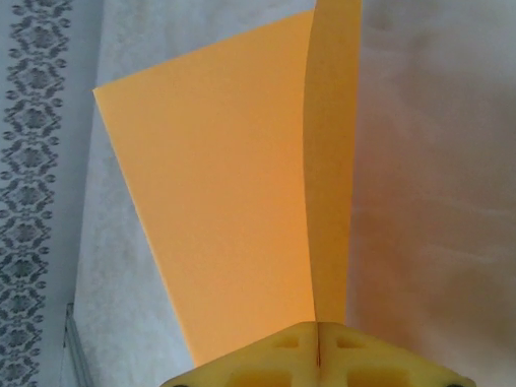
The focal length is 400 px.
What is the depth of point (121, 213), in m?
0.41
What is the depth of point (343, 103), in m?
0.11
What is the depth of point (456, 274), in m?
0.11
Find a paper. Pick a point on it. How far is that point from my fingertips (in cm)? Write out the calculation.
Where the fingertips would meet: pixel (316, 344), depth ≈ 9.3 cm
Paper: pixel (206, 130), depth ≈ 10.7 cm
Ahead = object depth - fingertip depth = 10.7 - 9.3 = 1.4 cm
Right of the fingertips ≈ -2.9 cm
Down from the fingertips ≈ -5.2 cm
Straight-line distance = sqrt(ahead^2 + right^2 + down^2) = sqrt(1.4^2 + (-2.9)^2 + (-5.2)^2) = 6.1 cm
